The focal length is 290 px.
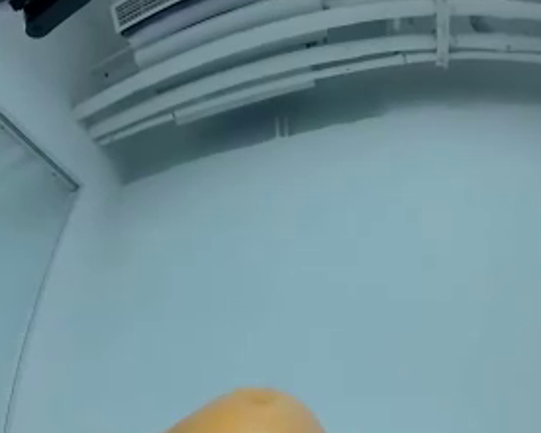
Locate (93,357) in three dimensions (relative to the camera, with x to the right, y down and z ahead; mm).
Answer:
(-895, 674, 1205)

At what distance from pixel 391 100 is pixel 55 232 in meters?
2.043

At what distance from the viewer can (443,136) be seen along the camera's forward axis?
58.32 inches

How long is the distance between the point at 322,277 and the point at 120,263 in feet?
3.710

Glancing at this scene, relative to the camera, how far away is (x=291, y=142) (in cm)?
174.2

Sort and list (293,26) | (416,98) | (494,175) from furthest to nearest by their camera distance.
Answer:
(416,98) → (293,26) → (494,175)

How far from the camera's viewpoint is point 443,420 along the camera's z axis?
0.738m

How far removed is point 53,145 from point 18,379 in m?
1.290

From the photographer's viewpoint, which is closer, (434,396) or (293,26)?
(434,396)

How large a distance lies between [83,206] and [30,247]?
17.72 inches

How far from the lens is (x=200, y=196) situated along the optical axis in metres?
1.670

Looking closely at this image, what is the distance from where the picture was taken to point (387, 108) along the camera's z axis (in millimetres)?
1715

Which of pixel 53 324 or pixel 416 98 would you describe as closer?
pixel 53 324

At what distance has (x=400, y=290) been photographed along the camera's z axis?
1.053 meters

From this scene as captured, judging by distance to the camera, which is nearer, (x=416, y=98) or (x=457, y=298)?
(x=457, y=298)

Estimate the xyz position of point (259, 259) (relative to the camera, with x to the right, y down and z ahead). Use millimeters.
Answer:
(-46, 187, 1300)

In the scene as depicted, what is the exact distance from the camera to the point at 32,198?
130.0cm

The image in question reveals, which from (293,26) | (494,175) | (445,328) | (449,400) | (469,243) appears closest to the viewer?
(449,400)

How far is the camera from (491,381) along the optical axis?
772 mm

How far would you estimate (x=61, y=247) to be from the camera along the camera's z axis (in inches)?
54.55

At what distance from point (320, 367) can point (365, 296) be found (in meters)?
0.316

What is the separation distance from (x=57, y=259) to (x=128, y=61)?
1.503 m

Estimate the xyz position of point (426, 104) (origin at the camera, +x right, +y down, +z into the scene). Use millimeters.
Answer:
(886, -667, 1662)
